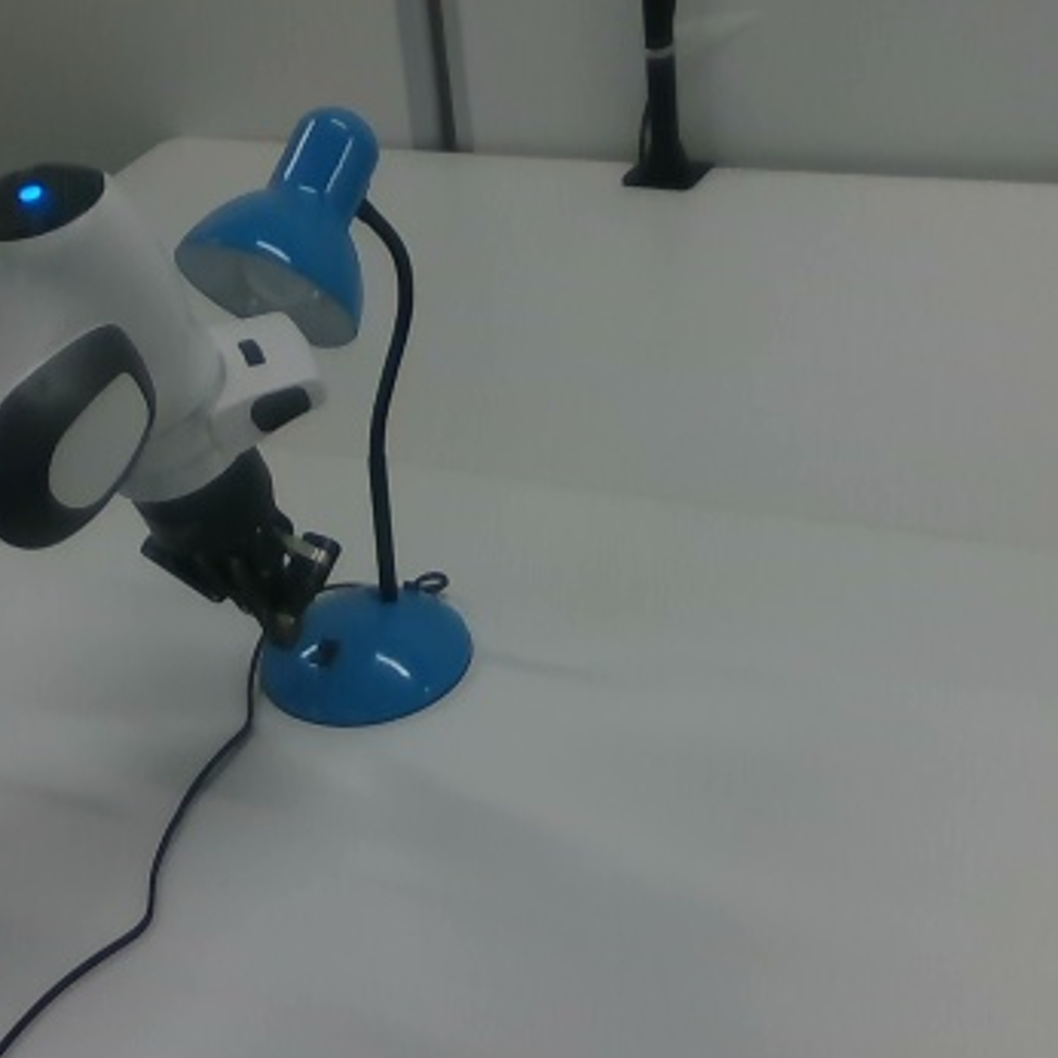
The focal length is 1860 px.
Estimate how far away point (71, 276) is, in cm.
85.6
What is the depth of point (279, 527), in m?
1.039
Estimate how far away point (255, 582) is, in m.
1.060
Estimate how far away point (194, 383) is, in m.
0.937
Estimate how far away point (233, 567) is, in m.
1.050
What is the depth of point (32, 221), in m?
0.852
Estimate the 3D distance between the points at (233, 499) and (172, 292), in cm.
13.4
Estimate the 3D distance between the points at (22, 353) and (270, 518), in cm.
21.8
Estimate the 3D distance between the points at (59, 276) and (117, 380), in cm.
5.5
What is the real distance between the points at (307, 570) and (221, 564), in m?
0.059
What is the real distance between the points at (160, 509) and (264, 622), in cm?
14.5
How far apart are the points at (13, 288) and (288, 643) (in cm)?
34.3
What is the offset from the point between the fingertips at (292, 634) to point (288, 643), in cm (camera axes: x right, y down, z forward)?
-0.1, 0.5, -1.3
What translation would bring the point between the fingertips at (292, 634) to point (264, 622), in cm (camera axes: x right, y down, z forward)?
-1.5, -0.8, -2.5
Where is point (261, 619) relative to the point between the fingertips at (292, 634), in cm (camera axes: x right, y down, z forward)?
-1.7, -1.0, -2.7
